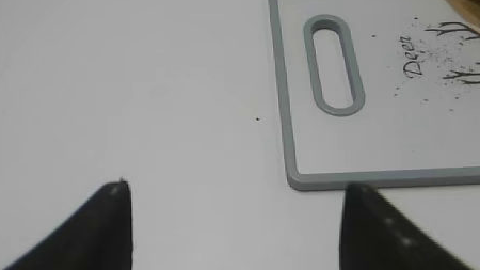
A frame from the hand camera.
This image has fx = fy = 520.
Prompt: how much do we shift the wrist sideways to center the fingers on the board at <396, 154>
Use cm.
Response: 12.0 centimeters to the right.

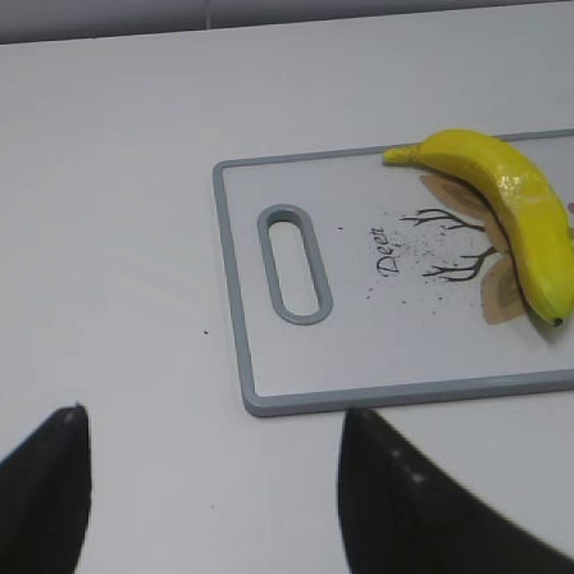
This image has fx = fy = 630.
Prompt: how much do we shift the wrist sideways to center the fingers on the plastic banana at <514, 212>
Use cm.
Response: 20.5 centimeters to the right.

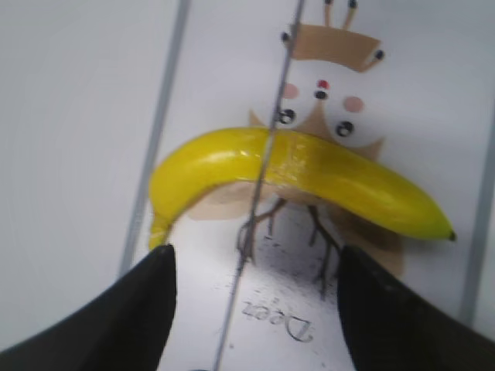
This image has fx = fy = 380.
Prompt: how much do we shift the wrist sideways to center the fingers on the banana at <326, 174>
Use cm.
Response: 4.1 centimeters to the right.

